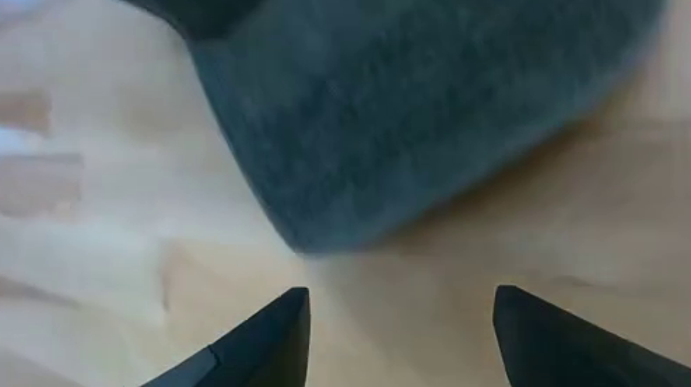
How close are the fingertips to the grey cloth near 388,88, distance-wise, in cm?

~7.7 centimetres.

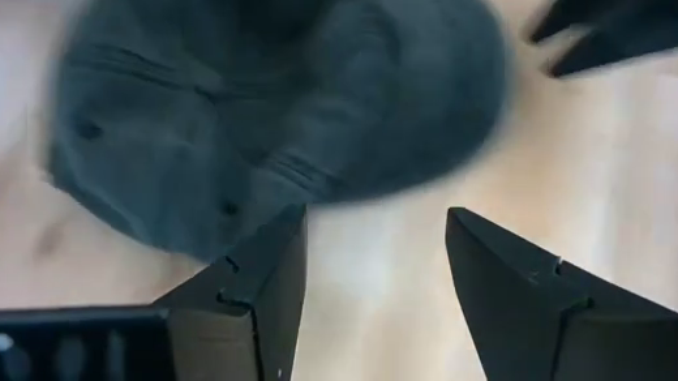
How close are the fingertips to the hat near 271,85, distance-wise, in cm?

~18.2 centimetres.

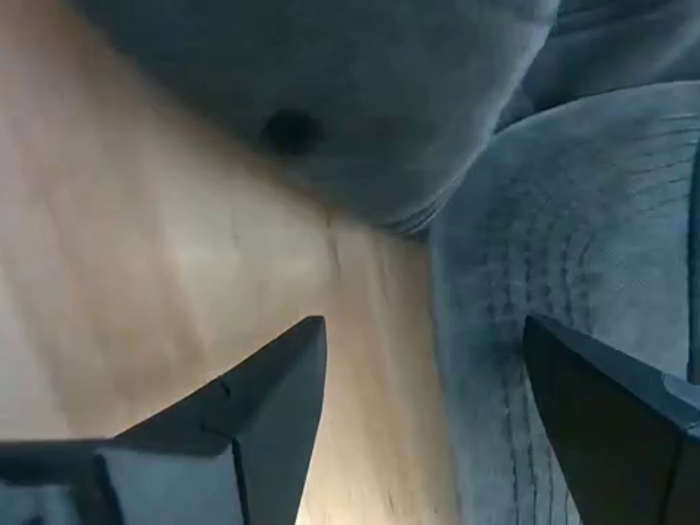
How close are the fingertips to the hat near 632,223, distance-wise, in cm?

~7.0 centimetres.

